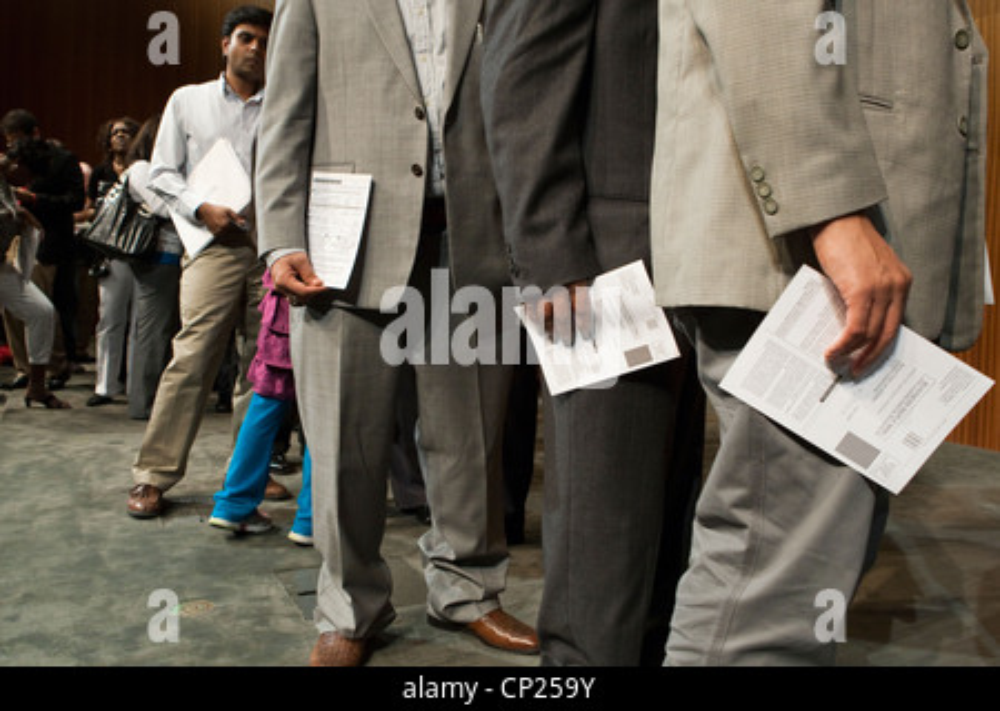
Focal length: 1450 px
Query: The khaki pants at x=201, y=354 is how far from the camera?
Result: 4.69 m
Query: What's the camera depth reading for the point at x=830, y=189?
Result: 2.45 m
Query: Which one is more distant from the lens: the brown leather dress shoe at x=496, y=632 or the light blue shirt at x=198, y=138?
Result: the light blue shirt
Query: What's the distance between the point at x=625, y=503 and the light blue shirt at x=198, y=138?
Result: 2.43 m
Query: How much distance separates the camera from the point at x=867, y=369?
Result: 2.51 m
